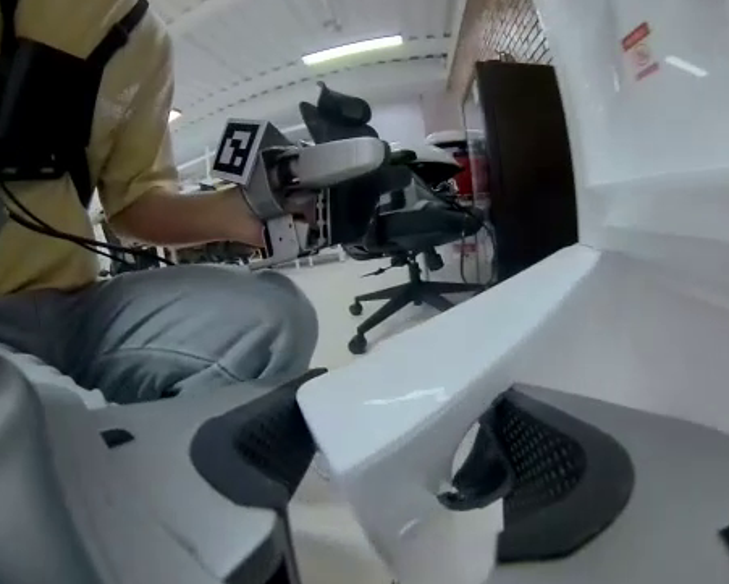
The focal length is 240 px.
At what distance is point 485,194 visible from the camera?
33.87 inches

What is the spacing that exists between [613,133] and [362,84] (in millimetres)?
3953

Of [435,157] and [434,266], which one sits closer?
[435,157]

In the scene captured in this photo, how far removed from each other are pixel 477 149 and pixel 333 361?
105.1 cm

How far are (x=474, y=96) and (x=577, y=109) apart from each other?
90.8 cm

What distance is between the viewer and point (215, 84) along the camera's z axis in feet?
8.763

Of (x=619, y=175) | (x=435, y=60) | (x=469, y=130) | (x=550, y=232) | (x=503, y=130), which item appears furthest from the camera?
(x=435, y=60)

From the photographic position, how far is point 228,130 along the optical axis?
208 millimetres

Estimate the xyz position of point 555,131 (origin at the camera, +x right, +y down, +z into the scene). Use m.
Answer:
(0.730, -0.612, 0.637)

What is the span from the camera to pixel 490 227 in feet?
2.811

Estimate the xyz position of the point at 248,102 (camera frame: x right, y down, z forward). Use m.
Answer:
(-2.007, -2.906, 3.117)

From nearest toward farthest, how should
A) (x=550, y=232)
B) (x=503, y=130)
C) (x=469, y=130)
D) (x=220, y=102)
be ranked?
(x=503, y=130) < (x=550, y=232) < (x=469, y=130) < (x=220, y=102)

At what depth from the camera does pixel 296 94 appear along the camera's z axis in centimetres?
298.7

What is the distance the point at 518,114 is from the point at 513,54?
0.808 meters

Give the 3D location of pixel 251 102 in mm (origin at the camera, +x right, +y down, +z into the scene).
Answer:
(-1946, -2897, 3113)

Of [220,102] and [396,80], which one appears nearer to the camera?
[396,80]

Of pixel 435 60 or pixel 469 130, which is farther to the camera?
pixel 435 60

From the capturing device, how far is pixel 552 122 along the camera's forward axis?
0.628m

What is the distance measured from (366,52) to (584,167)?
3789 millimetres

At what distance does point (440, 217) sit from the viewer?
660mm

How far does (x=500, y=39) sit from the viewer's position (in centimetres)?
92.2

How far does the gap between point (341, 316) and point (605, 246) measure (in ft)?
4.076

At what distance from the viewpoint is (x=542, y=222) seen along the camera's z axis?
0.761m
